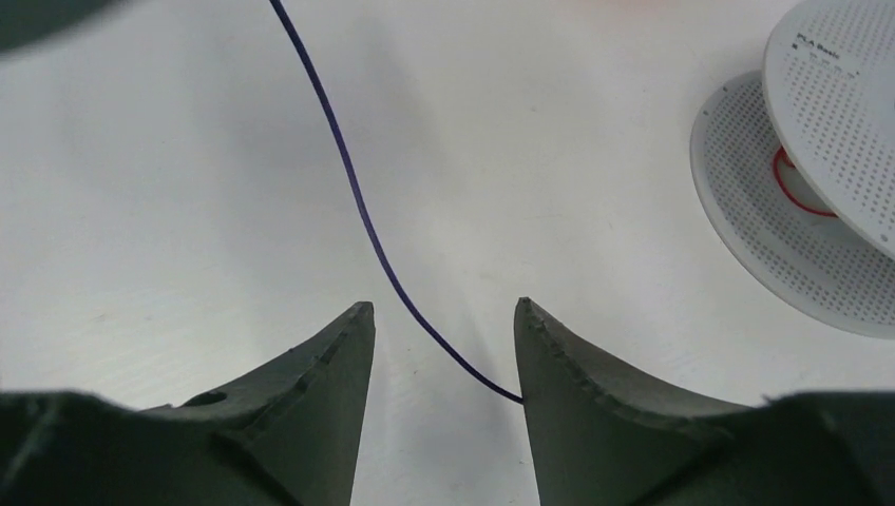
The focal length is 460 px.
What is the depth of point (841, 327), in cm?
25.6
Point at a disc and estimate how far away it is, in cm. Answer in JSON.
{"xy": [800, 250], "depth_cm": 27.1}
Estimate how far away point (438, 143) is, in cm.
27.6
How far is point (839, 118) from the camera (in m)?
0.23
